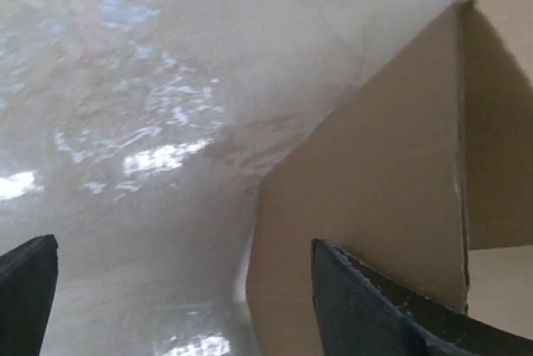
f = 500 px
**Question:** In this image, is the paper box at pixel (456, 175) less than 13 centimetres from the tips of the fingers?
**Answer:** yes

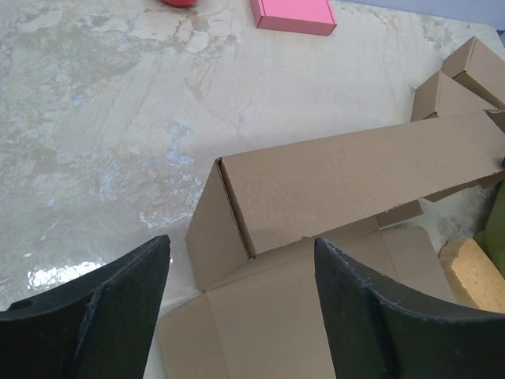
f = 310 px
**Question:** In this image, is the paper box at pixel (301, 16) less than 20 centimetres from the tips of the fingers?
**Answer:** no

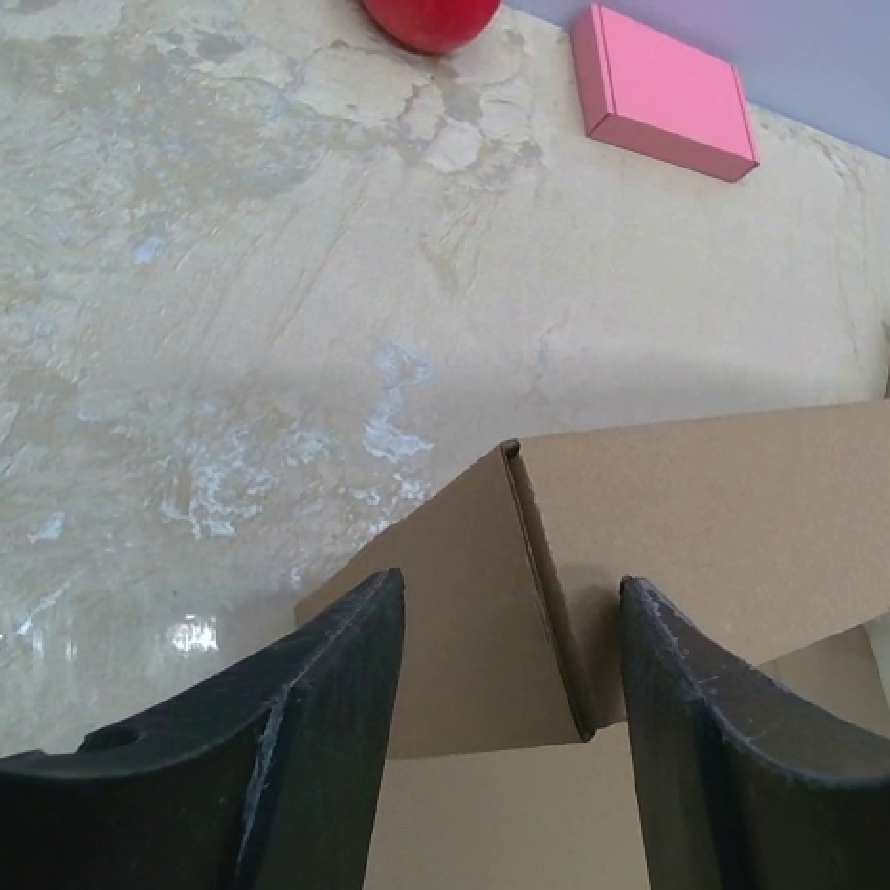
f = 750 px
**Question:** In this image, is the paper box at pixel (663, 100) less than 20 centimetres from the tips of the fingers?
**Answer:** no

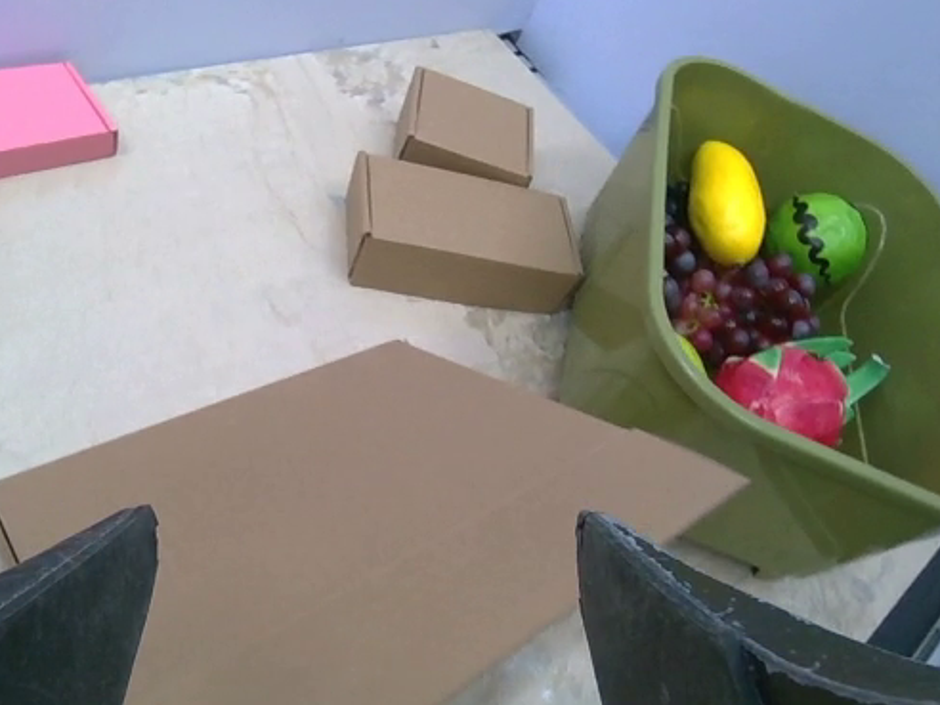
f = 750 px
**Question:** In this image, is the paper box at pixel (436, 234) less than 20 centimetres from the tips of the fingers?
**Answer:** no

